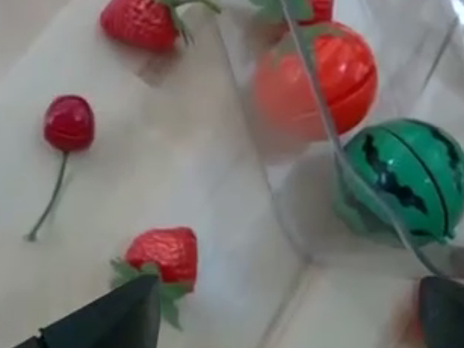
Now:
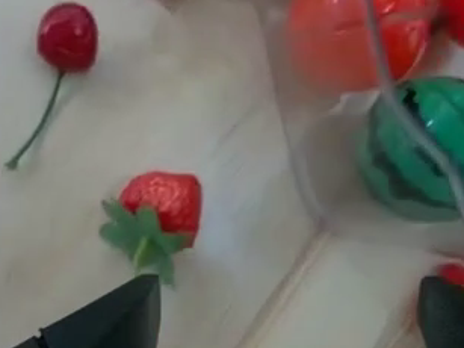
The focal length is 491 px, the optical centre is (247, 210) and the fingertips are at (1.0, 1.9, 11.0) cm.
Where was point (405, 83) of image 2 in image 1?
[364, 130]
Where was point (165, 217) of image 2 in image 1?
[166, 268]
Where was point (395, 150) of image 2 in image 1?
[360, 191]
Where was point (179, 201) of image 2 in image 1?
[177, 253]
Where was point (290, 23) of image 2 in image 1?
[258, 86]
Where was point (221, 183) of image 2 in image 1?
[213, 233]
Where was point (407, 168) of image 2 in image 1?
[373, 206]
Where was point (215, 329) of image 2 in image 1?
out of view
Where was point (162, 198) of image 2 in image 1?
[162, 253]
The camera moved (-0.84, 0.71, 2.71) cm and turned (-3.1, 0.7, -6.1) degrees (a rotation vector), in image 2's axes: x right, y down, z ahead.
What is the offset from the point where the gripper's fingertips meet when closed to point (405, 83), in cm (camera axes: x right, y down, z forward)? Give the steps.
Match in image 1: (364, 130)
Lens distortion: small
With the camera's turn undone = (364, 130) rotated by (3.1, -0.7, 6.1) degrees = (368, 116)
Disparity in x = 368 - 405 = -37 px
Pixels from centre = 368 - 247 = 121 px
Depth = (focal length · move right - pixels from centre · move ahead) / disparity = (491 · (-0.84) - 121 · 2.71) / (-37) = (-412.44 - 327.91) / (-37) = -740.35 / (-37) = 20.0 cm
Right of the camera = (x - centre x) · depth / focal length = (405 - 247) · 20.0 / 491 = 6.4 cm
Down from the camera = (y - centre y) · depth / focal length = (83 - 210) · 20.0 / 491 = -5.2 cm
Offset = (right, down, depth) - fingertips = (6.4, -5.2, 20.0) - (1.0, 1.9, 11.0) = (5.4, -7.1, 9.0) cm
Between the fingers? no
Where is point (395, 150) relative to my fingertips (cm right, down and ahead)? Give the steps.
Match in image 1: (360, 191)
Lens distortion: small
With the camera's turn undone = (360, 191) rotated by (3.1, -0.7, 6.1) degrees = (357, 176)
Disparity in x = 357 - 395 = -38 px
Pixels from centre = 357 - 247 = 110 px
Depth = (focal length · move right - pixels from centre · move ahead) / disparity = (491 · (-0.84) - 110 · 2.71) / (-38) = (-412.44 - 298.1) / (-38) = -710.54 / (-38) = 18.7 cm
Right of the camera = (x - centre x) · depth / focal length = (395 - 247) · 18.7 / 491 = 5.6 cm
Down from the camera = (y - centre y) · depth / focal length = (150 - 210) · 18.7 / 491 = -2.3 cm
Offset = (right, down, depth) - fingertips = (5.6, -2.3, 18.7) - (1.0, 1.9, 11.0) = (4.6, -4.2, 7.7) cm
Between the fingers? no
